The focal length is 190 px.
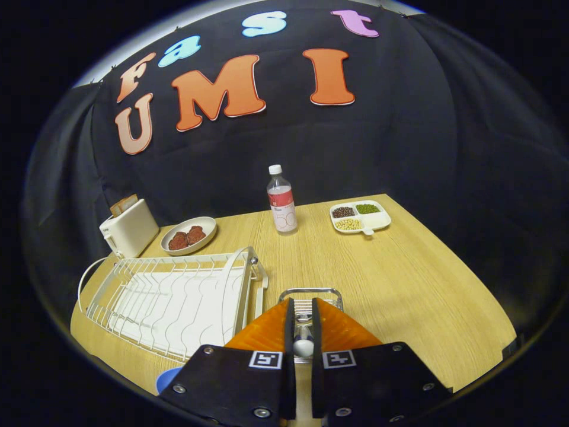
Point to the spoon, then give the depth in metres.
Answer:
(303, 345), 0.081 metres

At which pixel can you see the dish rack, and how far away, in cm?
[177, 299], 30.0 cm

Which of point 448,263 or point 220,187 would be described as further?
point 220,187

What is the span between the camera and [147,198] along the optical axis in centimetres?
72.3

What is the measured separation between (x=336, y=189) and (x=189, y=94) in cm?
68.4

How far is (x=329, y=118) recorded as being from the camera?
1.786ft

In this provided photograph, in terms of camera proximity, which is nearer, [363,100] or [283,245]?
[283,245]

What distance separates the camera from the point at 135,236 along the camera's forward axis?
0.482 m

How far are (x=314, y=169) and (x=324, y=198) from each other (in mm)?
125

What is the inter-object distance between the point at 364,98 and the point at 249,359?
72.8cm

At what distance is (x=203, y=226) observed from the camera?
572 millimetres

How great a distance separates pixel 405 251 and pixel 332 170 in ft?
1.320

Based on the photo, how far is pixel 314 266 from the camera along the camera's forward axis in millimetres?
352

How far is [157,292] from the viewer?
1.043 ft

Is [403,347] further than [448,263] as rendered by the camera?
No

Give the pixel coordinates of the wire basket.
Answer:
[311,292]

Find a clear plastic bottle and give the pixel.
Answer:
(282, 201)

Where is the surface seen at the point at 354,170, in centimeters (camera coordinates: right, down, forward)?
(23.8, -17.2, 62.2)

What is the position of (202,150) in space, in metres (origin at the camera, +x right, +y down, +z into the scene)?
(-0.295, -0.255, 0.616)

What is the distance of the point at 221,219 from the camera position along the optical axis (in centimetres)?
62.4

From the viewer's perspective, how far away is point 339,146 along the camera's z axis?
0.586 metres
